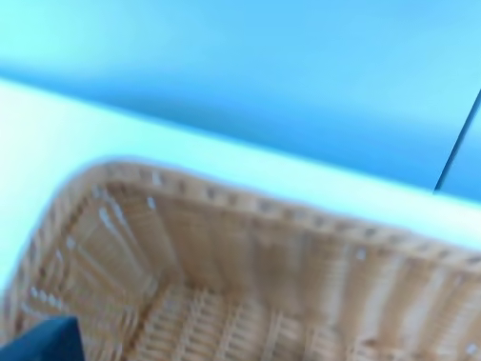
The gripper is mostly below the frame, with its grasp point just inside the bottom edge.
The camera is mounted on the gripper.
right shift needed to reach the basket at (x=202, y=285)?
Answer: No.
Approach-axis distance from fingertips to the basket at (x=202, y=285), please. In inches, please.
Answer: Ignoring sideways offset, the basket at (x=202, y=285) is ahead of the fingertips along the tool axis by 7.8 inches.
